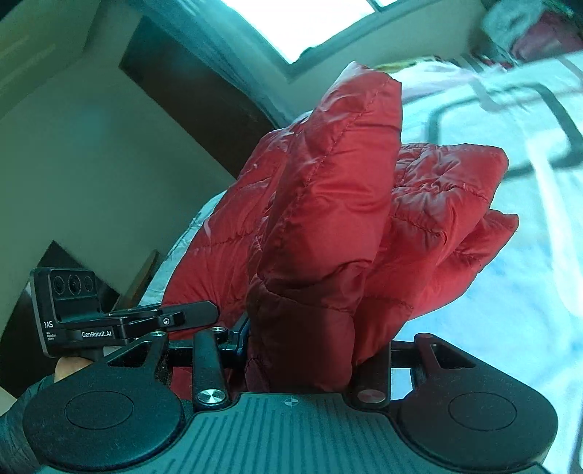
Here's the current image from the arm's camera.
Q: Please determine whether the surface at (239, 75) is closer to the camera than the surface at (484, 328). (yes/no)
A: No.
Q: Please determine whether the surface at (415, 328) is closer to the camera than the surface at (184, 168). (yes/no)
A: Yes.
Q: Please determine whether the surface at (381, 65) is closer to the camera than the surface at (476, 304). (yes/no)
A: No.
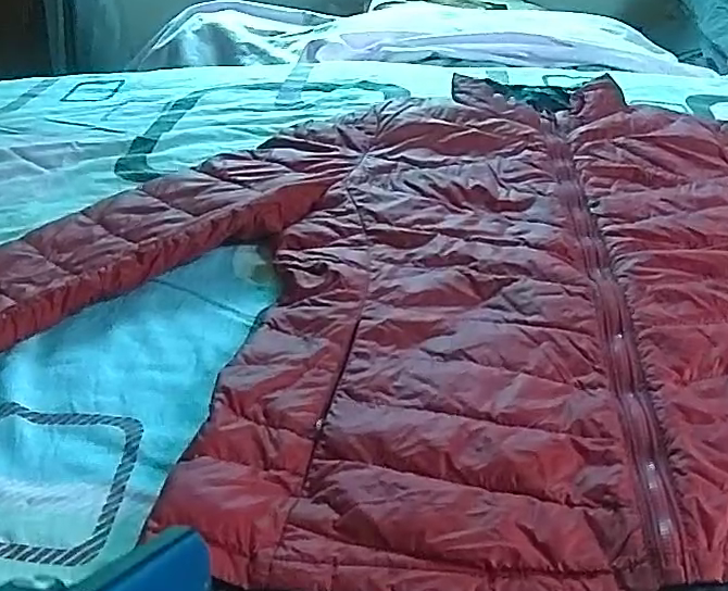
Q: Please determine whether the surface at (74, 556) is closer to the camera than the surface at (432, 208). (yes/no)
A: Yes.
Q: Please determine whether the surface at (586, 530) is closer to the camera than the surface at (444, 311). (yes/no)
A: Yes.
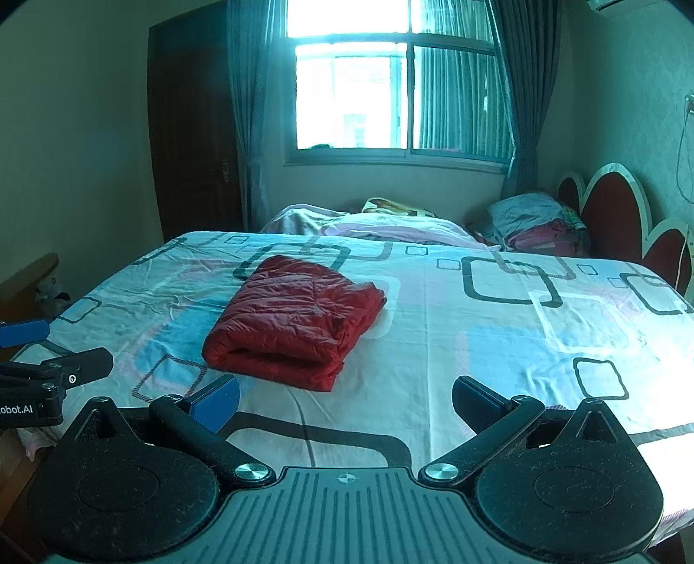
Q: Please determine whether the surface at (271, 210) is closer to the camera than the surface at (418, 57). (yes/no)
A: No.
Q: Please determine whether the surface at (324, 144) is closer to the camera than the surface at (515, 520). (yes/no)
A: No.
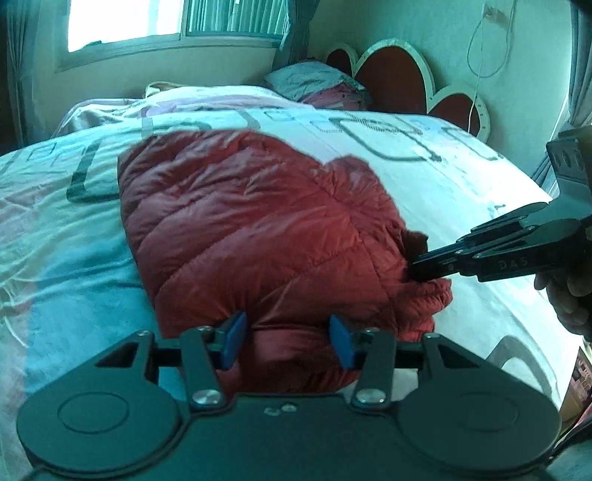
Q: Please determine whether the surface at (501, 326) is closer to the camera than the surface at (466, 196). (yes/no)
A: Yes.
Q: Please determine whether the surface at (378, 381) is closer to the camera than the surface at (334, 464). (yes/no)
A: No.
